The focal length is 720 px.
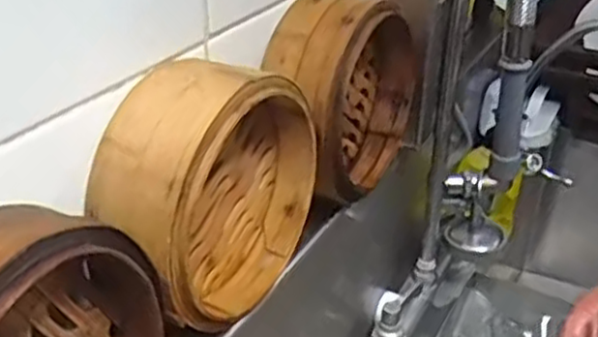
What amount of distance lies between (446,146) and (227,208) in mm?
324

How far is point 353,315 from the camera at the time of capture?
769 millimetres

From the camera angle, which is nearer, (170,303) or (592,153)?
(170,303)

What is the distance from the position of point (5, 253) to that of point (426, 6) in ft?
1.421

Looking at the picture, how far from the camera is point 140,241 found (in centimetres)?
39.8

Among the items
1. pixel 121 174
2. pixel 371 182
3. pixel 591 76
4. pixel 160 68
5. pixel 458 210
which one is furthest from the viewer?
pixel 591 76

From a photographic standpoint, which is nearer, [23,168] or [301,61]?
[23,168]

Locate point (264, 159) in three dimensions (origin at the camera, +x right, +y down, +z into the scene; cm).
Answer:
(-2.4, -0.7, 51.2)

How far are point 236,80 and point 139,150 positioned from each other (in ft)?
0.227

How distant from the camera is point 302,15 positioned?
21.88 inches

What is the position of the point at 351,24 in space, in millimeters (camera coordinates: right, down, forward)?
(39, -106, 532)

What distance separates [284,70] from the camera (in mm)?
538

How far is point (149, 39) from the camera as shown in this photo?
1.648 ft

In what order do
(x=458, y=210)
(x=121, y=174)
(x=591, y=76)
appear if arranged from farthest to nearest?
(x=591, y=76) > (x=458, y=210) > (x=121, y=174)

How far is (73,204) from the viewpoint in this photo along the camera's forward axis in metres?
0.404

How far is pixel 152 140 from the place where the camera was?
40.1 cm

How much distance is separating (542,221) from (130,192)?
109.0 centimetres

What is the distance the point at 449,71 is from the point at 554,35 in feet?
2.200

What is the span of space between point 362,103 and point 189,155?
0.929ft

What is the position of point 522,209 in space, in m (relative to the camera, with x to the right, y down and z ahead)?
(0.411, 0.076, 1.340)

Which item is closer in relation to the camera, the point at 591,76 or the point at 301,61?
the point at 301,61

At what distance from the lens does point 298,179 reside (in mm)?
523

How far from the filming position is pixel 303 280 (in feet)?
2.457
